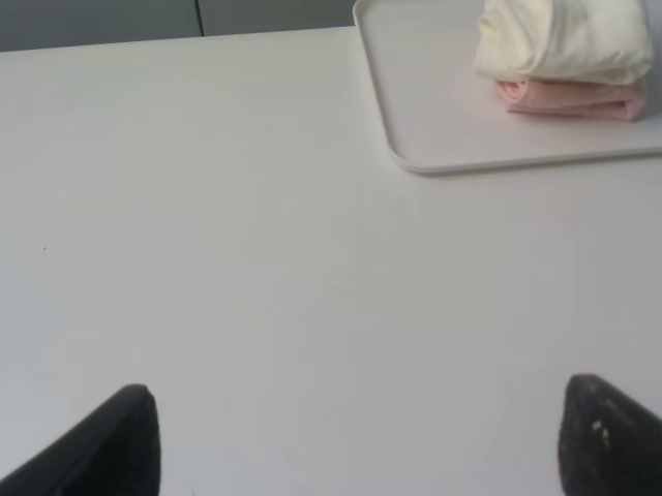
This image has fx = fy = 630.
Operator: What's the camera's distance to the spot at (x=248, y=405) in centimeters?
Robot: I'd say 38.8 cm.
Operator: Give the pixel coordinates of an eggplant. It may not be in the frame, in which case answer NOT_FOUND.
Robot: NOT_FOUND
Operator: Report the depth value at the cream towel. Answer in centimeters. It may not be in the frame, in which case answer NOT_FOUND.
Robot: The camera is 51.5 cm from the cream towel.
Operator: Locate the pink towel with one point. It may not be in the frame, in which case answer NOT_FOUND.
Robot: (x=569, y=96)
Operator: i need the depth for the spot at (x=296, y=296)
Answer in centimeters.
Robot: The depth is 44.0 cm.
